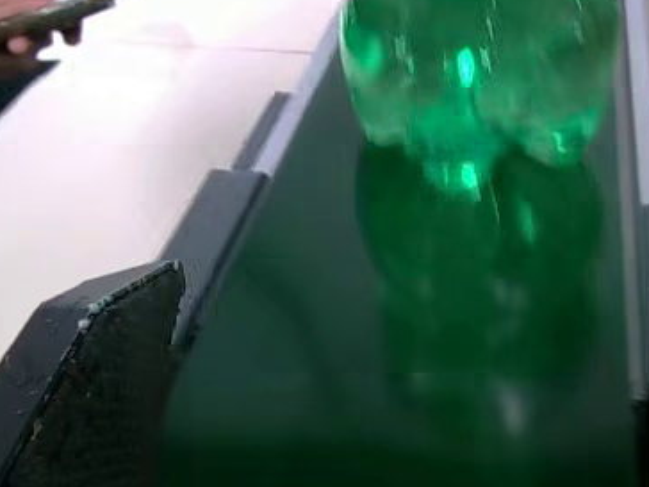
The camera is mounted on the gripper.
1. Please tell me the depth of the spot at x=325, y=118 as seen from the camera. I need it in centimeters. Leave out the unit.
18.1
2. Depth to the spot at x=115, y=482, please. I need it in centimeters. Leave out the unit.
7.5
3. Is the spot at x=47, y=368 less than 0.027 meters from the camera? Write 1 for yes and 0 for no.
0
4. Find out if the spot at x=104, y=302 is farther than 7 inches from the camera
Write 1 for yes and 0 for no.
0
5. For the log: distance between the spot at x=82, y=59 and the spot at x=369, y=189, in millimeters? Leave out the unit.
306
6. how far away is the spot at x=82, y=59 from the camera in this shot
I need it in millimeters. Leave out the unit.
410
